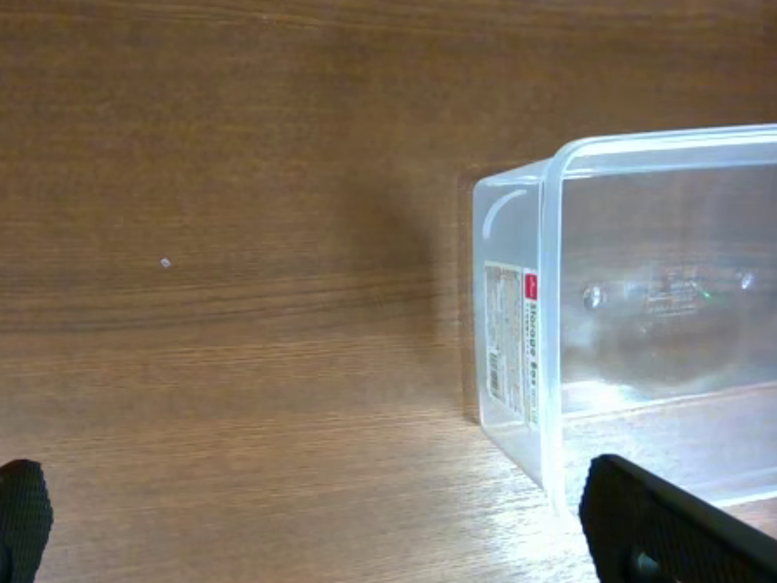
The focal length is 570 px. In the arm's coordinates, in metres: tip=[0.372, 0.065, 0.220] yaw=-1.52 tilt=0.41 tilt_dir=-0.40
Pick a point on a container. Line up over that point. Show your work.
Container: pixel (675, 244)
Going straight down, the gripper lands at: (242, 309)
Gap right in the picture ~ 0.288 m
Gap up in the picture ~ 0.039 m
Picture right, in the arm's axes = (cos(yaw), sin(yaw)) = (cos(-1.52), sin(-1.52)) = (0.051, -0.999)
Picture up, in the arm's axes = (-sin(yaw), cos(yaw)) = (0.999, 0.051)
Move = gap right * picture right + gap up * picture up = 0.288 * (0.051, -0.999) + 0.039 * (0.999, 0.051) = (0.054, -0.286) m
New position = tip + move = (0.372, 0.065) + (0.054, -0.286) = (0.426, -0.221) m
Distance to move = sqrt(0.054**2 + (-0.286)**2) = 0.291 m
Lined up before the move (within 0.02 m)? 0.291 >= 0.02, so no
